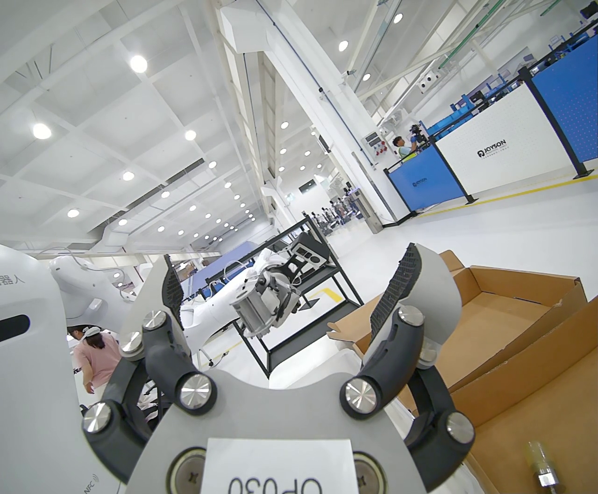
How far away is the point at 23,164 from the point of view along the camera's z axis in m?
2.91

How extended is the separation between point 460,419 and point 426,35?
653.0 centimetres

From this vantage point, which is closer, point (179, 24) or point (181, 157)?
point (179, 24)

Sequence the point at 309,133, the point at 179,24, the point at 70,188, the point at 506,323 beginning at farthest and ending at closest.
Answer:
the point at 309,133
the point at 70,188
the point at 179,24
the point at 506,323

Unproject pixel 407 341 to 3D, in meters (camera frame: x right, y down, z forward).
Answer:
(0.040, 0.030, 0.068)

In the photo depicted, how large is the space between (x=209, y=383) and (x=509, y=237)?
2533 millimetres

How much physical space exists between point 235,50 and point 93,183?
3.15m

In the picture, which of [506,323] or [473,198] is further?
[473,198]

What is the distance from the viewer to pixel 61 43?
2140mm

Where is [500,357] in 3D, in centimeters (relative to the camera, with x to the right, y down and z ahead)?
(29.1, 14.6, 26.9)

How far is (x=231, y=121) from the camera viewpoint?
15.346ft

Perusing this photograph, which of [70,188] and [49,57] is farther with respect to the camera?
[70,188]

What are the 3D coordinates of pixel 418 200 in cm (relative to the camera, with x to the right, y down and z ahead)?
(234.5, -74.8, 366.4)

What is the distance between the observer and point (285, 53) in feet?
10.79

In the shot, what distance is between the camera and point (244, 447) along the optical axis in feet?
0.16

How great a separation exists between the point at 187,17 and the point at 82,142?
2.23 m

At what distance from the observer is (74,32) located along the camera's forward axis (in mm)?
2134

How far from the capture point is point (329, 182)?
5.63 meters

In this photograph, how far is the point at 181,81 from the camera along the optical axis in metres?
3.42

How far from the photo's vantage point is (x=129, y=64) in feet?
9.07

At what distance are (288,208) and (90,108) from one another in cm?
399.9

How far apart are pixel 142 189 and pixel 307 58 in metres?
3.91

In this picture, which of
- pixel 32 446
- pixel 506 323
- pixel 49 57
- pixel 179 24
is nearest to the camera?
pixel 32 446
